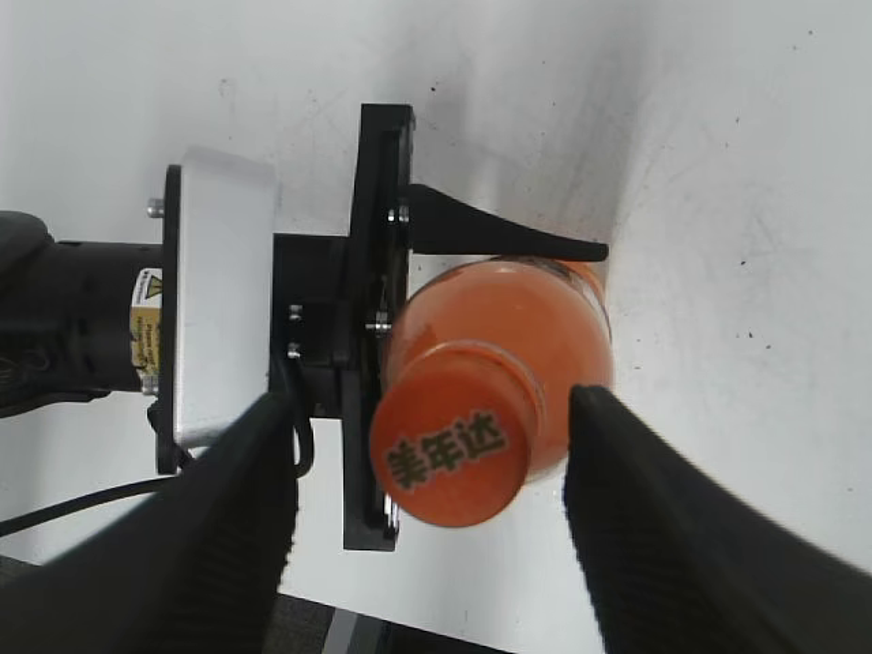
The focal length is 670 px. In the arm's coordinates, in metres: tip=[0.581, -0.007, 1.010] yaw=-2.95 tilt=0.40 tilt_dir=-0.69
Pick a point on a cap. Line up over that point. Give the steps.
Cap: at (453, 454)
Where the gripper would land: (432, 442)
Offset right in the picture ≈ 0.005 m
Offset up in the picture ≈ 0.001 m
Picture right, in the arm's axes = (cos(yaw), sin(yaw)) = (cos(-2.95), sin(-2.95)) = (-0.982, -0.190)
Picture up, in the arm's axes = (-sin(yaw), cos(yaw)) = (0.190, -0.982)
Move = offset right · picture right + offset up · picture up = 0.005 · (-0.982, -0.190) + 0.001 · (0.190, -0.982) = (-0.005, -0.002) m
Goal = tip + move = (0.581, -0.007) + (-0.005, -0.002) = (0.576, -0.009) m
Length of the move = √((-0.005)² + (-0.002)²) = 0.005 m
Lined up before moving (within 0.02 m)? 0.005 < 0.02, so yes
